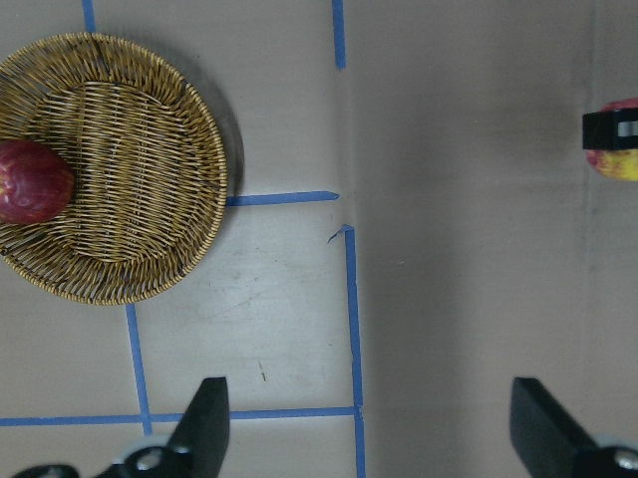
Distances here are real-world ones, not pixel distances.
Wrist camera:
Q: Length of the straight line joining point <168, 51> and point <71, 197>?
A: My estimate is 17.8 cm.
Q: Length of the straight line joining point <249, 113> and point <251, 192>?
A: My estimate is 7.9 cm.
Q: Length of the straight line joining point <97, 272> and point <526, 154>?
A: My estimate is 45.1 cm.
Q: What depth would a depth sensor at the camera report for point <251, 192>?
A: Roughly 47.4 cm from the viewpoint.
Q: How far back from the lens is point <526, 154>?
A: It's 45.6 cm away.
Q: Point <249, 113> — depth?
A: Approximately 45.7 cm.
